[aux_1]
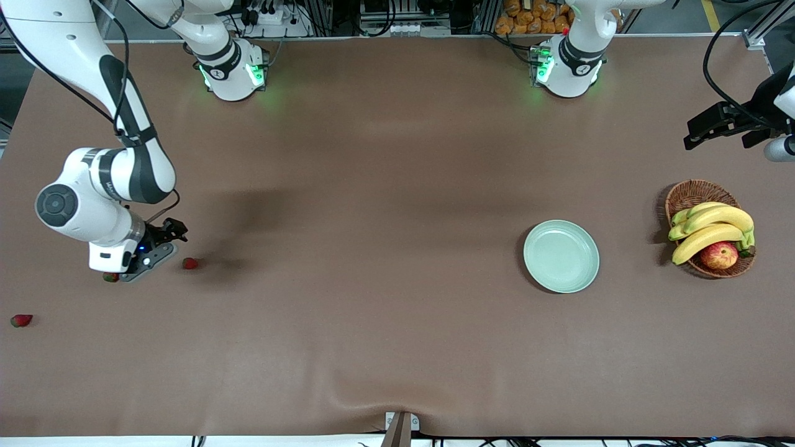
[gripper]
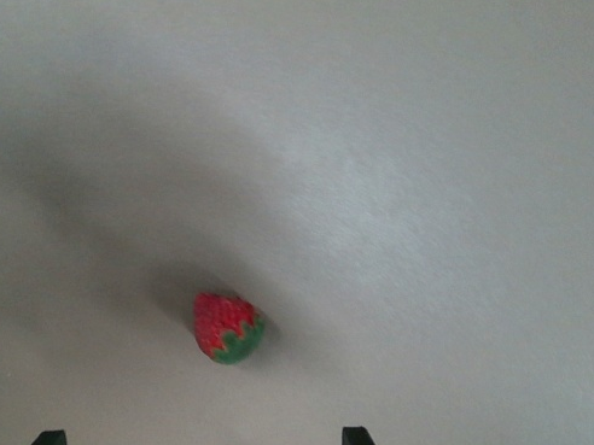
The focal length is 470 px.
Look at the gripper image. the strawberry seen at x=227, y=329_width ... 0.032 m
